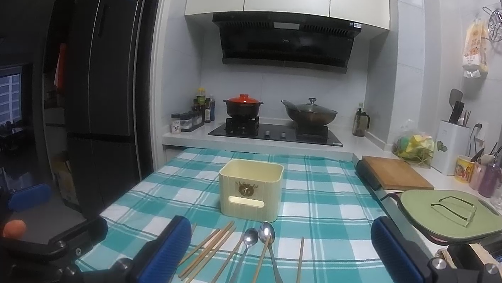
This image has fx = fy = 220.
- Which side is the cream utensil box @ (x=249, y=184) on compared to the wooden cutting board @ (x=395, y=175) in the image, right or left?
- Left
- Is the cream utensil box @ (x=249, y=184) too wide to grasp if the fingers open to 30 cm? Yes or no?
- No
